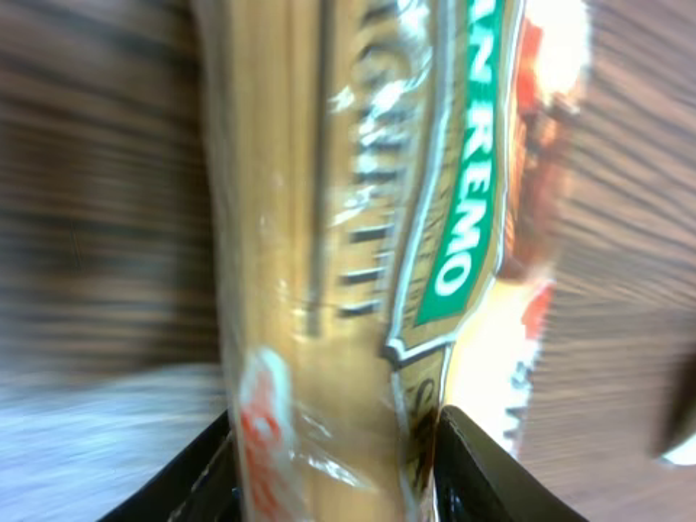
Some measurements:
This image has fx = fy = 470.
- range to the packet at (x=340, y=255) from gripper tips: 0.040 m.
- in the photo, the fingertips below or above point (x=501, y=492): Above.
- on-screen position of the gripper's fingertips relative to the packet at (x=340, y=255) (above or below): Below.
